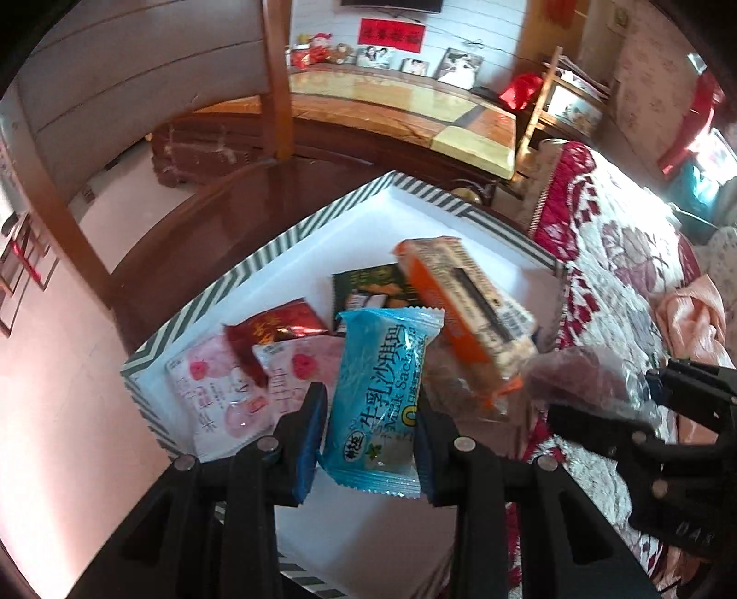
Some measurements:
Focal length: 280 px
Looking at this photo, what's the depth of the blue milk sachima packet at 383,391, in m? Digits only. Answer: 0.10
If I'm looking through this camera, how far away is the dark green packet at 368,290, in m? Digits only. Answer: 0.21
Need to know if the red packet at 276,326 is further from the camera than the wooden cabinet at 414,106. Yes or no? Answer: No.
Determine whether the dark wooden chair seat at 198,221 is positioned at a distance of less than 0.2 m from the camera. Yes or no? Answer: No.
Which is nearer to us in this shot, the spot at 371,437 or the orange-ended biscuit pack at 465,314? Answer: spot at 371,437
